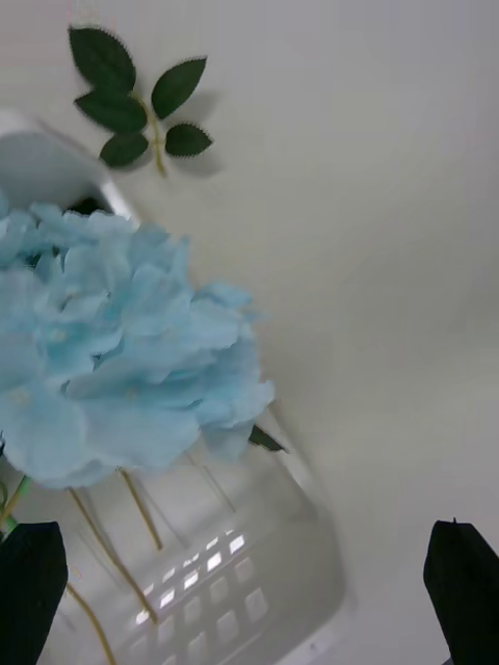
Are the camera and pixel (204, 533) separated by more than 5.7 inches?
yes

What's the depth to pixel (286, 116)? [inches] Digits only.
14.8

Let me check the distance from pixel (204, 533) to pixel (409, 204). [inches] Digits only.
14.1

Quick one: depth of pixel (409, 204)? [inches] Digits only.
15.5

